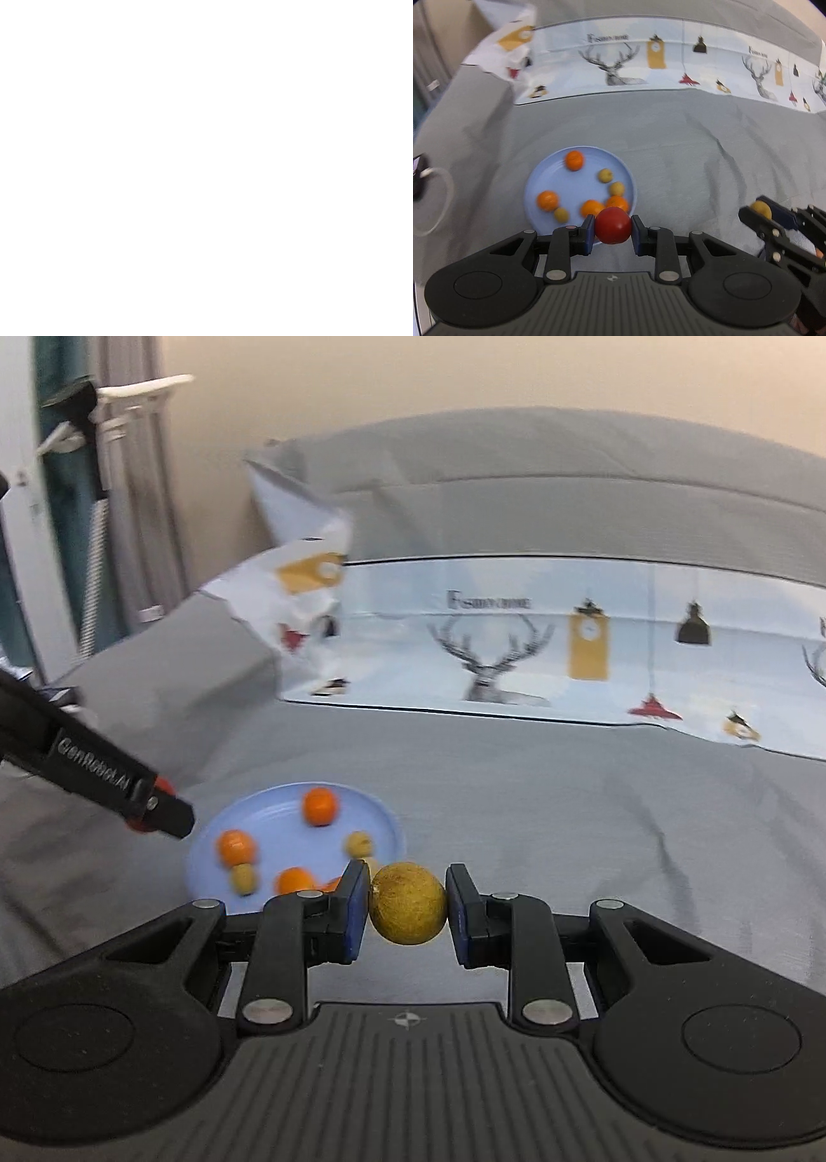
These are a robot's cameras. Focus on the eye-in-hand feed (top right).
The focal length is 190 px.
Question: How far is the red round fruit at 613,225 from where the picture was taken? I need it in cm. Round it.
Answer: 13

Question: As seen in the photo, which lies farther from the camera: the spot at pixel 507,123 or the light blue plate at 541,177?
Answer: spot at pixel 507,123

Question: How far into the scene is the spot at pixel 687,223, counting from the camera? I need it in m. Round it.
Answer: 0.32

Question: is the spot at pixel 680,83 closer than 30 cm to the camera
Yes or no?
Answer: no

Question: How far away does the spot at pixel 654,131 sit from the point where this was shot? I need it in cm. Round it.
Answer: 44

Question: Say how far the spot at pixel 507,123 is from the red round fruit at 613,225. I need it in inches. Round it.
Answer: 17

